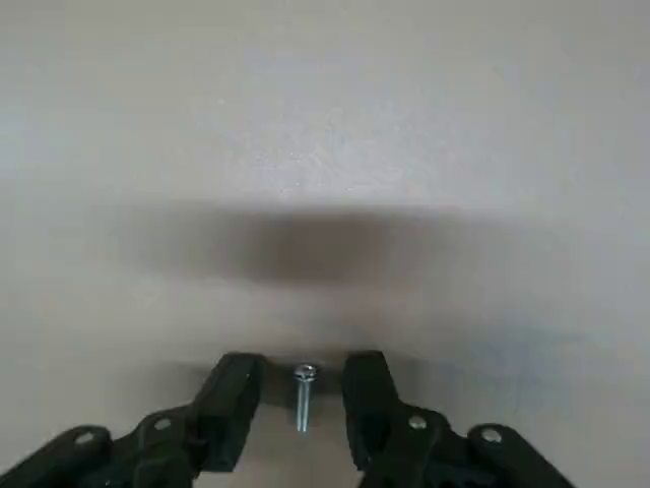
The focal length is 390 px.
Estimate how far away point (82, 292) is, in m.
0.160
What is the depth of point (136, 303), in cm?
16.0
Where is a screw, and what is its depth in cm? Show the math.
Pixel: (306, 373)
Edges: (305, 364), (305, 431)
Apparent size = 431 - 364 = 67 px
True size ≈ 2.8 cm
Distance from the camera = focal length * true size / apparent size = 390 * 2.8 / 67 = 16.3 cm
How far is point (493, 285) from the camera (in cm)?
15.5
